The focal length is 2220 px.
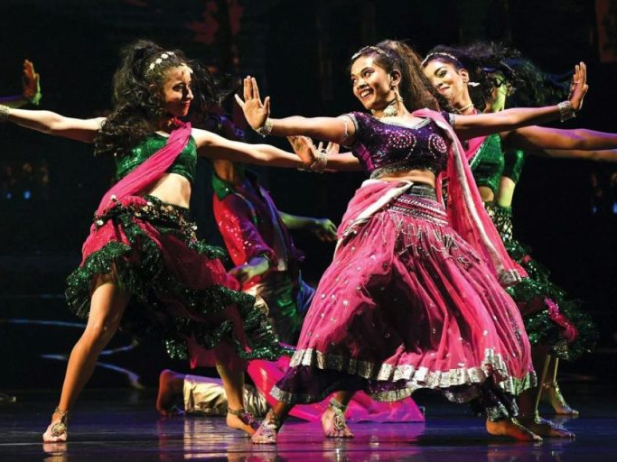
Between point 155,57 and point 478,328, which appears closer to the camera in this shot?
point 478,328

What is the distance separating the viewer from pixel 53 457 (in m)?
6.44

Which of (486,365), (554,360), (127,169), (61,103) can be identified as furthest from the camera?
(61,103)

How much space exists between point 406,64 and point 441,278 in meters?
1.02

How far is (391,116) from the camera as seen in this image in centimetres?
773

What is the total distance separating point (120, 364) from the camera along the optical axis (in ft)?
48.2

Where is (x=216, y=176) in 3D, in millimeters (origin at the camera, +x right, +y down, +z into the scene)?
(-472, -280, 11405)

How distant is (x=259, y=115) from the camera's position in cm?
701

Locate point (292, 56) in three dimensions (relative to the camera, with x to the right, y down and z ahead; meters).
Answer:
(-0.11, -1.20, 15.26)

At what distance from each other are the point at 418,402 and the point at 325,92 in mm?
4164

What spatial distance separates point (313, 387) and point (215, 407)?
9.66ft

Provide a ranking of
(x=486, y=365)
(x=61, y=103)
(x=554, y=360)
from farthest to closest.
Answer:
(x=61, y=103) → (x=554, y=360) → (x=486, y=365)

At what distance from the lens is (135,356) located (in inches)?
588

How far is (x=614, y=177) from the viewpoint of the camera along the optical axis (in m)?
15.0

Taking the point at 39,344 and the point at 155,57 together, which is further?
the point at 39,344

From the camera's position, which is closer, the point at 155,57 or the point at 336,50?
the point at 155,57

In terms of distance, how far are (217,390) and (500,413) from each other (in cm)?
335

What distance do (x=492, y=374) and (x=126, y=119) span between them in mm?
2035

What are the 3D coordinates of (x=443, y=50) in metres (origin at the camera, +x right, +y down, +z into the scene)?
(0.56, -0.75, 9.20)

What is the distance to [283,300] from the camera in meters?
11.4

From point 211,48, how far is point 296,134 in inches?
315

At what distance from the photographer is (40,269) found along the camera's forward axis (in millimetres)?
14924

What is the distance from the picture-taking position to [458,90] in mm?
8998
